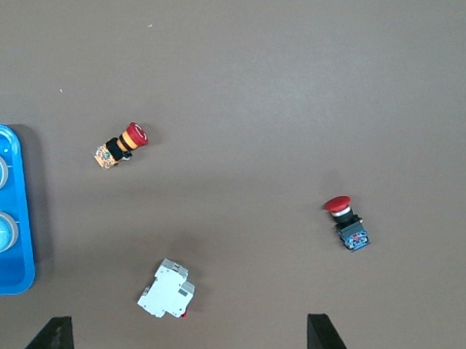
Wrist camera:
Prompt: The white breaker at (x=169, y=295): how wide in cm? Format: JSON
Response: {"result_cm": 5.9}

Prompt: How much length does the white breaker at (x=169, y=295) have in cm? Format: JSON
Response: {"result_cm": 8.2}

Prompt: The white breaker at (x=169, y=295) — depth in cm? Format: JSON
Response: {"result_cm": 59.6}

